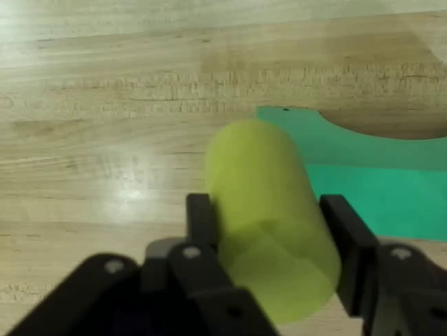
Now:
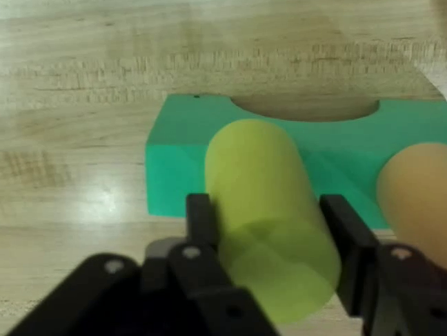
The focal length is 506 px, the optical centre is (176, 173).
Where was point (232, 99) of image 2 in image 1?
[320, 113]
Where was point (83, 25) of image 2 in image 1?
[180, 41]
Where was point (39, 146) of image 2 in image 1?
[130, 151]
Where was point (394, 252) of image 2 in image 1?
on the gripper
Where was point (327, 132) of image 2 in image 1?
[421, 151]
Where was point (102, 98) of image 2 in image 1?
[193, 109]
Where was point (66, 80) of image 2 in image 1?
[160, 92]
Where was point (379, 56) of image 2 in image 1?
out of view
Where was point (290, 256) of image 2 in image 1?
moved
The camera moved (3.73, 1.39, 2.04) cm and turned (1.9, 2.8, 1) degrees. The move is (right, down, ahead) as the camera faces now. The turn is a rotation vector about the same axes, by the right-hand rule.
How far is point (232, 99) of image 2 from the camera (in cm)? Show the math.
In image 1: (320, 113)
Lens distortion: small
Without the rotation = (320, 113) rotated by (-1.9, -2.8, -1) degrees = (292, 128)
Parallax in x = 292 - 232 = 60 px
Pixels from centre = 292 - 176 = 116 px
Depth = (focal length × move right - pixels from centre × move ahead) / parallax = (506 × 3.73 - 116 × 2.04) / 60 = (1887.38 - 236.64) / 60 = 1650.74 / 60 = 27.5 cm
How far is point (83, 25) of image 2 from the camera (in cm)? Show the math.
In image 1: (180, 41)
Lens distortion: small
Without the rotation = (180, 41) rotated by (-1.9, -2.8, -1) degrees = (153, 59)
Parallax in x = 153 - 83 = 70 px
Pixels from centre = 153 - 176 = -23 px
Depth = (focal length × move right - pixels from centre × move ahead) / parallax = (506 × 3.73 - (-23) × 2.04) / 70 = (1887.38 - (-46.92)) / 70 = 1934.3 / 70 = 27.6 cm
